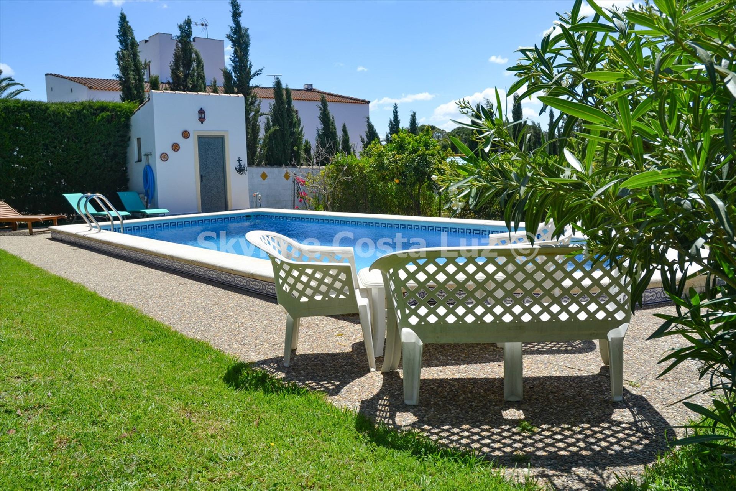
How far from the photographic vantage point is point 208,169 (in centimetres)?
1691

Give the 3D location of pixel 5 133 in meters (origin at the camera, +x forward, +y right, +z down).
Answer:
(14.56, -9.24, -2.85)

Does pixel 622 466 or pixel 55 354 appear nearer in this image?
pixel 622 466

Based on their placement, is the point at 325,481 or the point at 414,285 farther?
the point at 414,285

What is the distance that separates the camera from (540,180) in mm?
2084

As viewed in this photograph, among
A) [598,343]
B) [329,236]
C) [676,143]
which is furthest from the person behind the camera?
[329,236]

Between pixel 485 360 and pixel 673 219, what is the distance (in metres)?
2.38

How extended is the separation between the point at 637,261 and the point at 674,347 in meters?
2.17

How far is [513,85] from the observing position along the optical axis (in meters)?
2.23

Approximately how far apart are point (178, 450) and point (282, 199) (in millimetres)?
16687

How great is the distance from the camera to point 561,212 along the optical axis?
2193mm

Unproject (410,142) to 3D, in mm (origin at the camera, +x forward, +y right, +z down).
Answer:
(12977, 962, -2338)

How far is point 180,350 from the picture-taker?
12.8 ft

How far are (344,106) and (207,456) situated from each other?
34.0 meters

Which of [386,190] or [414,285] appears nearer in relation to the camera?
[414,285]

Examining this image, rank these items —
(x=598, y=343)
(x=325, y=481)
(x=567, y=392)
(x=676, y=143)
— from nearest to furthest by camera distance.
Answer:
(x=676, y=143) → (x=325, y=481) → (x=567, y=392) → (x=598, y=343)

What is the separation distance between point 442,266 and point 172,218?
1226 cm

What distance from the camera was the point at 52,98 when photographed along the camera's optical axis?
28.3m

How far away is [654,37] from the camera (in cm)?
176

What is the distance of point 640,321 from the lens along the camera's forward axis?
4574 millimetres

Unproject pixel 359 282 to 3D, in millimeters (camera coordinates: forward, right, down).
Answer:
(4004, -60, 262)

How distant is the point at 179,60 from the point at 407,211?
41.2 feet

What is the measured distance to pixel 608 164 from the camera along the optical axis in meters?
2.39
